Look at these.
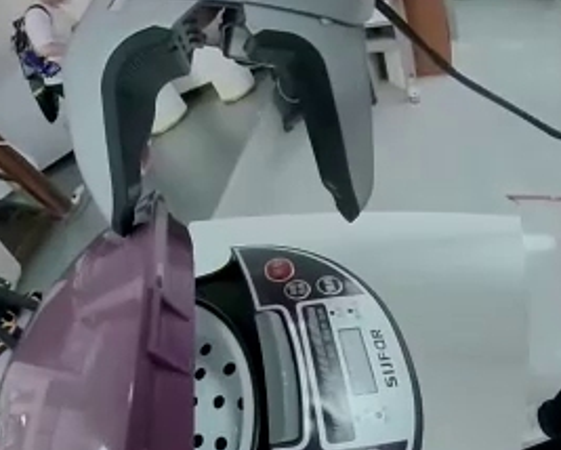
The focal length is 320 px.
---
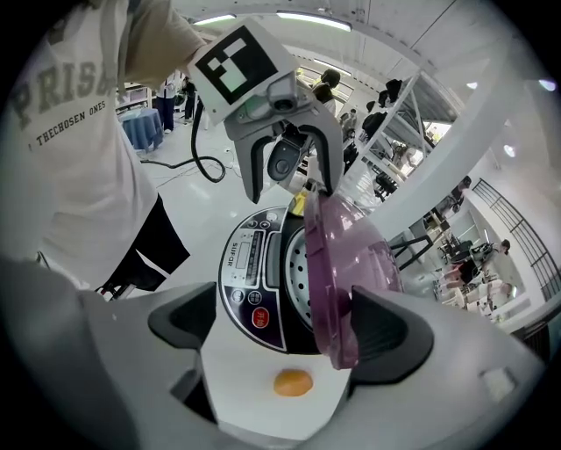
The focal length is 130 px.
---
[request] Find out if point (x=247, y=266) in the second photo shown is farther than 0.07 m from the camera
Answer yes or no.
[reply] Yes
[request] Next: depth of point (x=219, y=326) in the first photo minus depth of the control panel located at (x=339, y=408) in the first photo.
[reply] Approximately 0.085 m
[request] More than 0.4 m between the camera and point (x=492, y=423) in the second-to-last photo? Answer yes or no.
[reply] No
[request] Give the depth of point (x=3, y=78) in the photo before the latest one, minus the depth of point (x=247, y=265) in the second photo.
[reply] 2.433 m
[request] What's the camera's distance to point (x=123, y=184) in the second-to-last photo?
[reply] Approximately 0.136 m
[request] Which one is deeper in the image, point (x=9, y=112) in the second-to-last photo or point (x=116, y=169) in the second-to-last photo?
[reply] Point (x=9, y=112) in the second-to-last photo
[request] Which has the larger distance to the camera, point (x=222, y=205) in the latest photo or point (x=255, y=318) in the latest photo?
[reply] Point (x=222, y=205) in the latest photo
